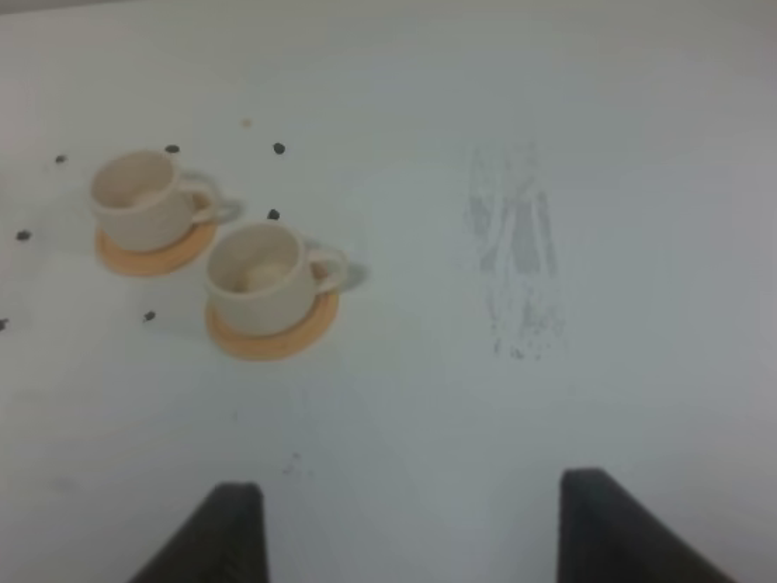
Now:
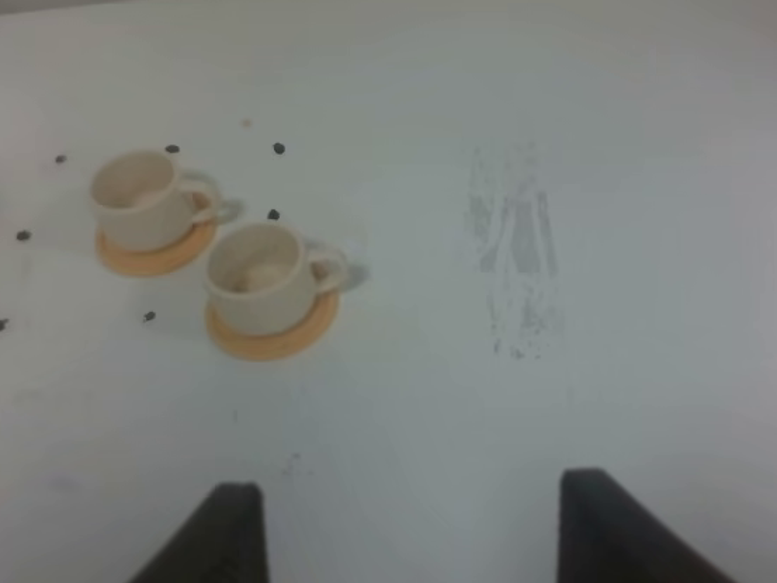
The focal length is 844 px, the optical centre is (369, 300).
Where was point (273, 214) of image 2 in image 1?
[273, 214]
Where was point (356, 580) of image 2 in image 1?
[356, 581]
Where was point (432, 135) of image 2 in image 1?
[431, 135]
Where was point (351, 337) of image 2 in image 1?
[352, 338]
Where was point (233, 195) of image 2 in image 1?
[233, 195]
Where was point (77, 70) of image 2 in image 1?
[77, 70]
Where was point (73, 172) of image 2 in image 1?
[73, 172]
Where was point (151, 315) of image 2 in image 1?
[151, 315]
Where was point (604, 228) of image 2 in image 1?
[604, 228]
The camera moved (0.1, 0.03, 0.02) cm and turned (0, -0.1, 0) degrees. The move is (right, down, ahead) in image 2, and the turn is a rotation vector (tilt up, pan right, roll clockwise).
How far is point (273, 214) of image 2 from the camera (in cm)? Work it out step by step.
Match in image 1: (273, 214)
Lens distortion: small
With the camera's turn undone = (273, 214) rotated by (0, 0.1, 0) degrees = (274, 214)
Shift in x = 274 - 273 = 1 px, too small to triangulate
Estimated depth: about 51.9 cm
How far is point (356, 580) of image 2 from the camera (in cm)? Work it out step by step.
Match in image 1: (356, 581)
Lens distortion: small
With the camera's turn undone = (356, 581) rotated by (0, 0.1, 0) degrees = (357, 581)
Shift in x = 357 - 356 = 1 px, too small to triangulate
Estimated depth: about 36.2 cm
